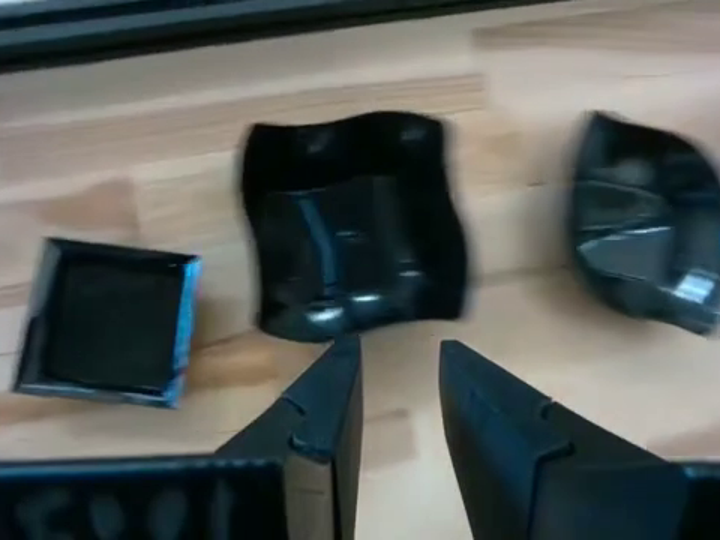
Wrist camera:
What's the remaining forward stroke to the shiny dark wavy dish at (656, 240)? 11.1 cm
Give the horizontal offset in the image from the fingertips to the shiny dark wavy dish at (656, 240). Right 12.0 cm
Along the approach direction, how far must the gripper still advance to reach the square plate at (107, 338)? 8.1 cm
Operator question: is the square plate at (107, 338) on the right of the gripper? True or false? False
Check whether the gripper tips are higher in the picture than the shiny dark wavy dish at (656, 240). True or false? False
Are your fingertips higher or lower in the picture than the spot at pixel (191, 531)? Higher
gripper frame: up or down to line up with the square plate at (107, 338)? Down
